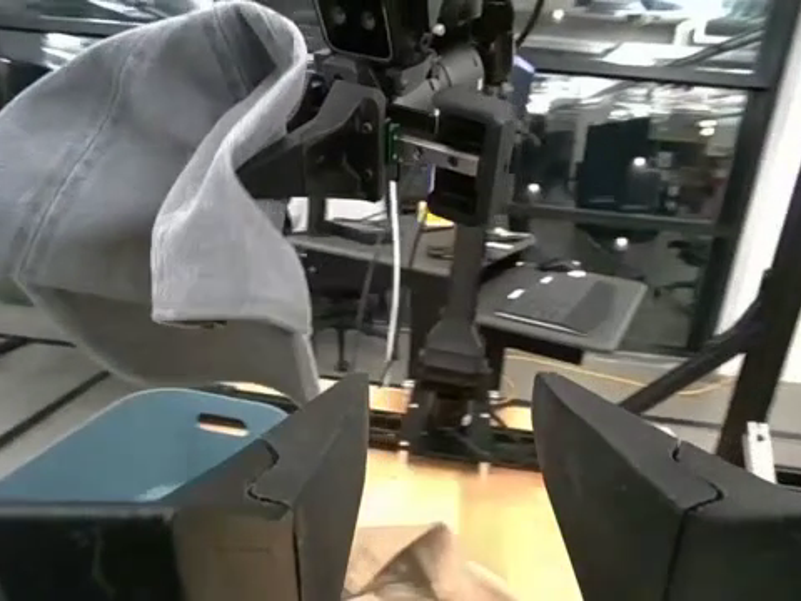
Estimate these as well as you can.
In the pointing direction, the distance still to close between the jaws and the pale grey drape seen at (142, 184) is 12.7 cm.
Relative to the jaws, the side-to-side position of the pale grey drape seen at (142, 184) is 11.9 cm to the left.
